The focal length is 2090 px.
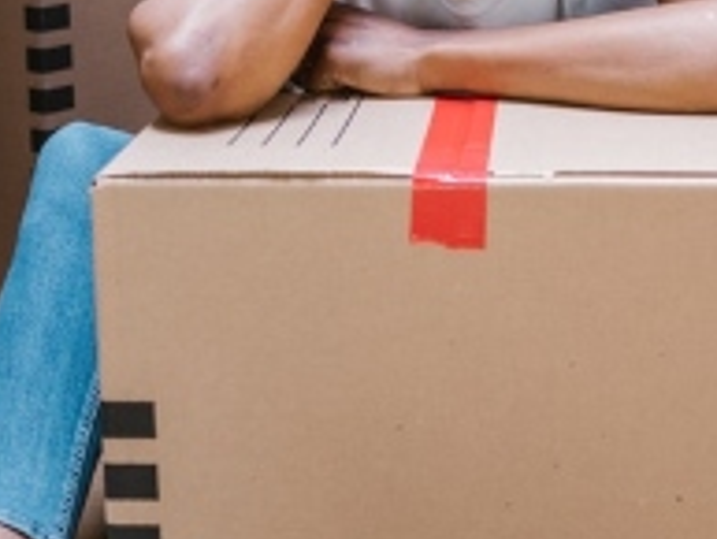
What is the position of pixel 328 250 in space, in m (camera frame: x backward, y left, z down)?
(-1.25, 0.02, -0.01)

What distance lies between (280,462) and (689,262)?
0.28 m

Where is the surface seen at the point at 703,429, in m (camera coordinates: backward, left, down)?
(-1.27, -0.21, 0.10)

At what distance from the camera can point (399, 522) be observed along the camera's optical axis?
1.31 metres

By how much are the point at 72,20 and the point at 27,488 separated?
2.17 feet

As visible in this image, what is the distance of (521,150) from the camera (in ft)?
4.20

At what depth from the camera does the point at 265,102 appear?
4.68 ft

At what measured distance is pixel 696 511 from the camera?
1284 millimetres

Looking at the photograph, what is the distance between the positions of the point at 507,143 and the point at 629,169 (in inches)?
4.0

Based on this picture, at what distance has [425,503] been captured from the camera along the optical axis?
1.30m

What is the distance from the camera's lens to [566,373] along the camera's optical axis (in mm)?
1261

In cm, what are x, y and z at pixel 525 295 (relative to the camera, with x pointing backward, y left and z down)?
(-125, -10, 2)

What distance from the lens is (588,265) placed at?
1238 mm

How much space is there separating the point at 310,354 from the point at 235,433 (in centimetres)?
7

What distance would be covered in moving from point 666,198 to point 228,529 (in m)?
0.35

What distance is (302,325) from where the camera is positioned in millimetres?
1266

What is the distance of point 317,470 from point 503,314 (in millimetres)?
156

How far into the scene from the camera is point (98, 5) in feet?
6.63
